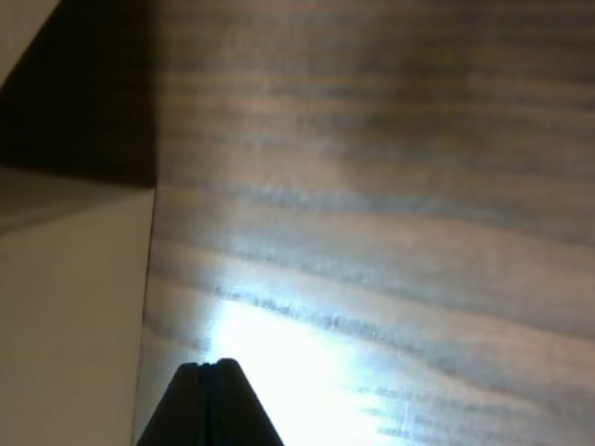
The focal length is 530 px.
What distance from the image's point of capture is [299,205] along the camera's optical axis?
0.524 ft

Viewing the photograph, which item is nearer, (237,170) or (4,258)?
(4,258)

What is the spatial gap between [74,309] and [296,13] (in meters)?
0.101

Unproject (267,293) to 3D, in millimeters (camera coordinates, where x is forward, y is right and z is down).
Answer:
(166, -10, 22)

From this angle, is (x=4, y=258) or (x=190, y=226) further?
(x=190, y=226)

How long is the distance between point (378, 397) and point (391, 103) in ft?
0.283

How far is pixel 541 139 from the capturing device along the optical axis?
0.147m

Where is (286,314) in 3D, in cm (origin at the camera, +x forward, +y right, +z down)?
(16.6, -0.4, 2.8)

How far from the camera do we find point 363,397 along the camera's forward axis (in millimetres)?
167

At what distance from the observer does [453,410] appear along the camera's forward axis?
16.3 centimetres

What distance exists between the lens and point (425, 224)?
155 mm

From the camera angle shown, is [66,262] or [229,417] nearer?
[229,417]

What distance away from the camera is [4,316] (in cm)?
9.9

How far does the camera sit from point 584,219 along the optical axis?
14.9cm

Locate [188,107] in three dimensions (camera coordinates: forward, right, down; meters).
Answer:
(0.160, -0.034, -0.036)

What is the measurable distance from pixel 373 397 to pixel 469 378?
2.8 centimetres

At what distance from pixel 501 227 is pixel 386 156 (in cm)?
3.5

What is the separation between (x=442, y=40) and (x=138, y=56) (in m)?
0.089

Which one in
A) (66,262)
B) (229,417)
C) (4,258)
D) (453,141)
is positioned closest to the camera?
(229,417)

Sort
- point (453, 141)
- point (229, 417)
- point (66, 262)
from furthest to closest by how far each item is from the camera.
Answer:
1. point (453, 141)
2. point (66, 262)
3. point (229, 417)

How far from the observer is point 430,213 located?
0.508ft

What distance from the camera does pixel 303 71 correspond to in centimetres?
15.3
